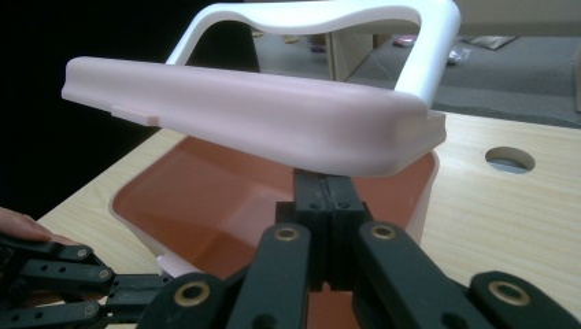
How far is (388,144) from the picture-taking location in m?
0.091

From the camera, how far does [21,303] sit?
0.169 m

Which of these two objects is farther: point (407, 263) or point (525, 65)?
point (525, 65)

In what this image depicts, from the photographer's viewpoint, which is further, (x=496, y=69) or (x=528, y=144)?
(x=496, y=69)

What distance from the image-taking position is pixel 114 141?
100.1 centimetres

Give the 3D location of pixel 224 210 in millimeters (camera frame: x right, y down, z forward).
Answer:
(-77, 54, 349)

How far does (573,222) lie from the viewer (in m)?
0.279

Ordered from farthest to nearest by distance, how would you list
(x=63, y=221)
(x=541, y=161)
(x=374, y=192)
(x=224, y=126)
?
1. (x=63, y=221)
2. (x=541, y=161)
3. (x=374, y=192)
4. (x=224, y=126)

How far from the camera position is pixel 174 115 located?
0.141 metres

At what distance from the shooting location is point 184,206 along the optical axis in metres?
0.298

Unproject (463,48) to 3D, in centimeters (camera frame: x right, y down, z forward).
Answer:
(108.8, -72.3, 184.9)

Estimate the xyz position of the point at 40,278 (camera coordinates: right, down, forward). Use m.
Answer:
(-0.141, 0.065, 0.167)

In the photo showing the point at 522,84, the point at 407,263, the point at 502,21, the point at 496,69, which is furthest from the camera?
the point at 496,69

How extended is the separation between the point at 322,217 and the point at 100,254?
1.260 feet

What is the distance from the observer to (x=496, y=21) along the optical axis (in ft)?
4.014

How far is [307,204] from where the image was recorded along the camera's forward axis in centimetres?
8.0

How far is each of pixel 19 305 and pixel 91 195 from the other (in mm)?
325

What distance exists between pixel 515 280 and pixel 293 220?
50 millimetres

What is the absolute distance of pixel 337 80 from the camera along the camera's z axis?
178.3cm

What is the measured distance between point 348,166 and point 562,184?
34.9 centimetres

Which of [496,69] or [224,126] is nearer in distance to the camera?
[224,126]

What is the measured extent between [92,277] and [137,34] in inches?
40.67

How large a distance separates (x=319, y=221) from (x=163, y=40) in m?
1.187
